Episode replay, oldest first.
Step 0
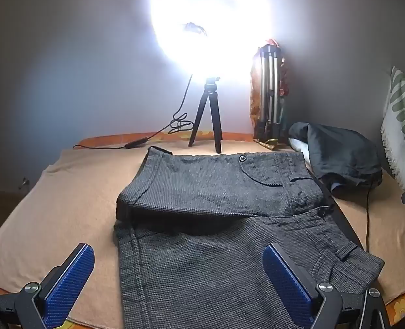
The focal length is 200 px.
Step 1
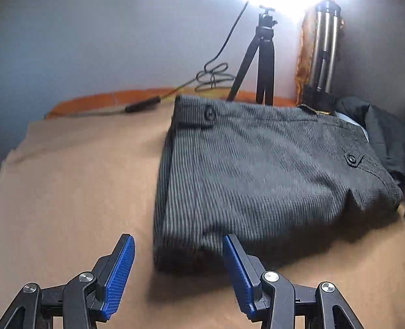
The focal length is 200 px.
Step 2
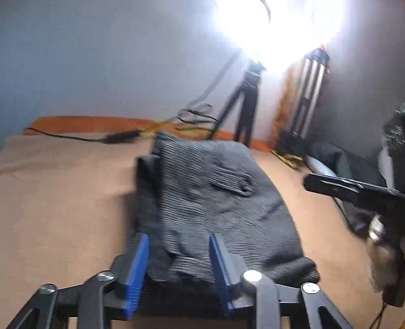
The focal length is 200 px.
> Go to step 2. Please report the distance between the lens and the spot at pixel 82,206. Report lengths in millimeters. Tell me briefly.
About 228 millimetres from the camera.
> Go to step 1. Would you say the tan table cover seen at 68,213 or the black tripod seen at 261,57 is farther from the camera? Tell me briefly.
The black tripod lies farther out.
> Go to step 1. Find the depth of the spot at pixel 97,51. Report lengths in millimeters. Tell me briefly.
The camera is 352 millimetres from the spot at pixel 97,51.
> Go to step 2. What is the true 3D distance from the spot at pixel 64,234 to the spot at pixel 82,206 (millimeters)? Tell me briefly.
Roughly 51 millimetres in a straight line.
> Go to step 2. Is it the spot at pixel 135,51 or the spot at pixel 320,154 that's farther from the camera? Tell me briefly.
Probably the spot at pixel 320,154.
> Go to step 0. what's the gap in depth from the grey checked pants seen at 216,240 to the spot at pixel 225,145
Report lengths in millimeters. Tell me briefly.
It's 274 millimetres deeper.
